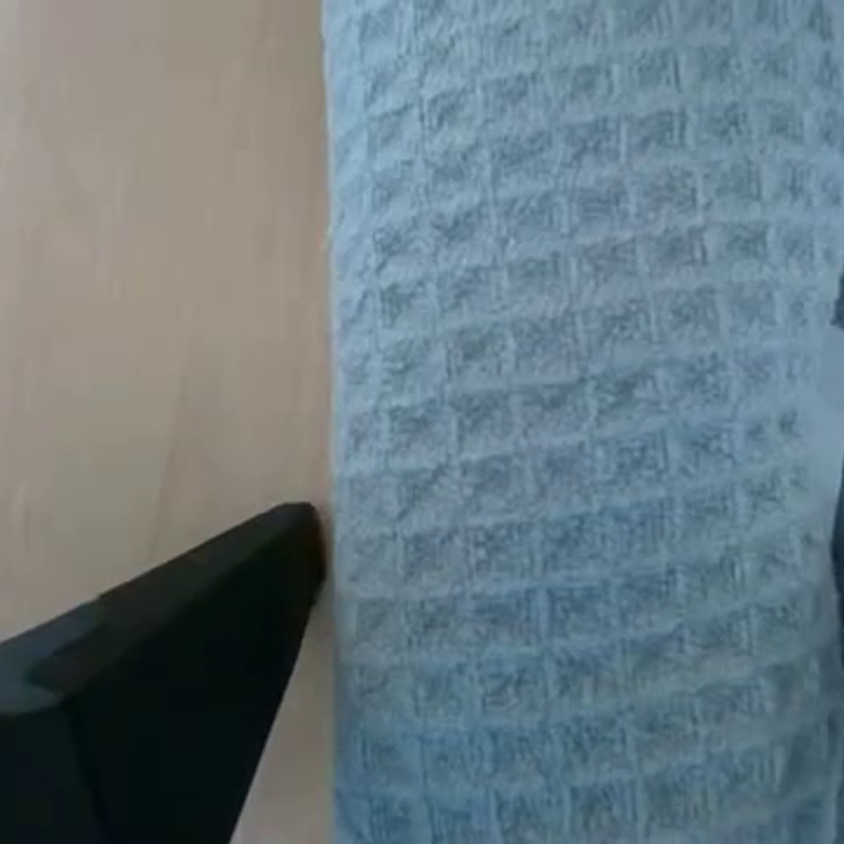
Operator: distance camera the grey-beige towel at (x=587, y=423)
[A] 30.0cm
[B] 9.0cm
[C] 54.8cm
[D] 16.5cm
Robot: B
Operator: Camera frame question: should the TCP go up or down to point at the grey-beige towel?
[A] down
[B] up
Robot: B
